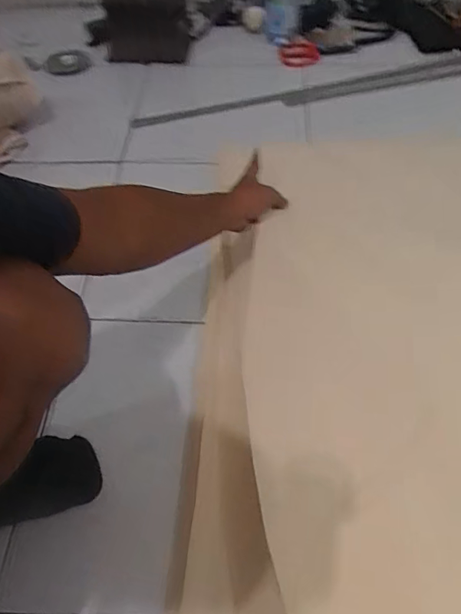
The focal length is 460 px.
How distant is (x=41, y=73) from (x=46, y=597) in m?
1.098

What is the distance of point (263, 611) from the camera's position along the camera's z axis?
0.507m

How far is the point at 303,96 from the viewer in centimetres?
109.5

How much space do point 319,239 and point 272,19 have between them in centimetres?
80.7

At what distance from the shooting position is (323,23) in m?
1.255

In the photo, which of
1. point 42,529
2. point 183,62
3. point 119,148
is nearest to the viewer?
point 42,529

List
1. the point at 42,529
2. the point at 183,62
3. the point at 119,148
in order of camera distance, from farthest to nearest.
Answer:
the point at 183,62
the point at 119,148
the point at 42,529

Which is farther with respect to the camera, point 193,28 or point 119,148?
point 193,28

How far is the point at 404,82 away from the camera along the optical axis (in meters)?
1.110

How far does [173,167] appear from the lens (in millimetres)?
976

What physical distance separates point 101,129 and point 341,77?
2.011 feet

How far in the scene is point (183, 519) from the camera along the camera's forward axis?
57.8 cm

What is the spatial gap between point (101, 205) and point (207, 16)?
107.0cm

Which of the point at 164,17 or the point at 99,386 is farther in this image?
the point at 164,17

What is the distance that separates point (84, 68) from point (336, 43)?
26.41 inches

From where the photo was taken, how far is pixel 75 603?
52.1 cm

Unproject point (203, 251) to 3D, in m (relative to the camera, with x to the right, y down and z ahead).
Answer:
(-0.047, -0.094, 0.778)

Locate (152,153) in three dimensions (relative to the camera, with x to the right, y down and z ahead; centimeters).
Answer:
(-17.0, -33.4, 99.3)

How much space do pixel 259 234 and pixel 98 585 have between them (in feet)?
1.699

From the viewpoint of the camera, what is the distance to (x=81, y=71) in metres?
1.122

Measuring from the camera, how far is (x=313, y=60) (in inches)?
46.52

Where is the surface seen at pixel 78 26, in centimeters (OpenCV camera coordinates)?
(-41.2, -75.8, 123.6)

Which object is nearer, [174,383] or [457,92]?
[174,383]
